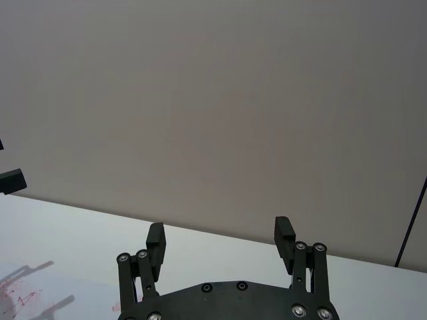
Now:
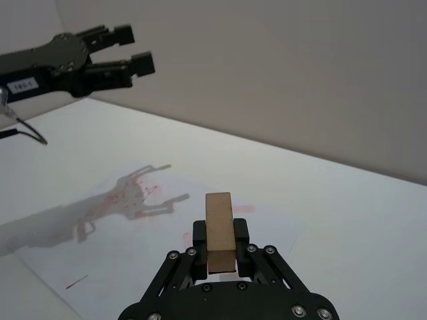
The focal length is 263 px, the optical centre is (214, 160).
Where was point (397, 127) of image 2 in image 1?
[256, 200]
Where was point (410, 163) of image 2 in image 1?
[271, 228]
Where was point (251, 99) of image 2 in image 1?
[137, 181]
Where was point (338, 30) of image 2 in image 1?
[202, 128]
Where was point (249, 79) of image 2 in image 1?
[134, 163]
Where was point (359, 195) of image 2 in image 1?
[236, 263]
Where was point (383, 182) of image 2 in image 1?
[255, 246]
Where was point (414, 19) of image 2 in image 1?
[251, 125]
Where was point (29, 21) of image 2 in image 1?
out of view
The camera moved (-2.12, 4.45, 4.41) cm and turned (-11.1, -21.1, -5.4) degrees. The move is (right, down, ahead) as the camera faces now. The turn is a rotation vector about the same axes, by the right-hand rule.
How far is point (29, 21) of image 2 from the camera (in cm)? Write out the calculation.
Match in image 1: out of view, so can't triangulate
Depth ≈ 69.3 cm
